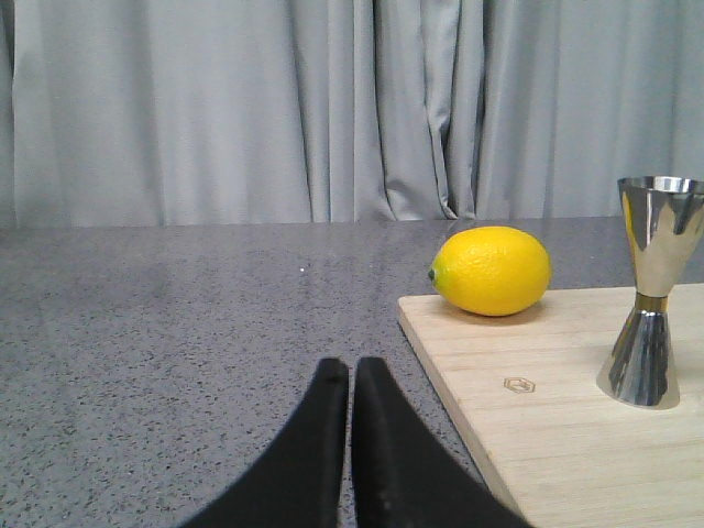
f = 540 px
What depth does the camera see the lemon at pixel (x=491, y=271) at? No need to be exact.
37 cm
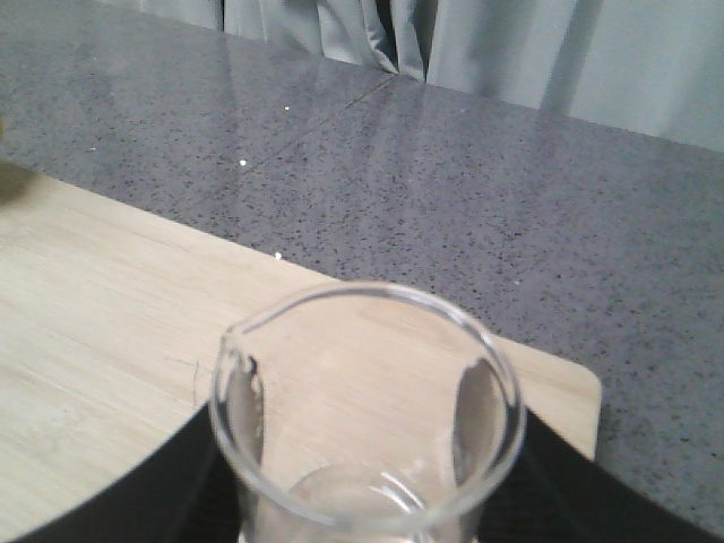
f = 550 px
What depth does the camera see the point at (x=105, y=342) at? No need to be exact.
19 cm
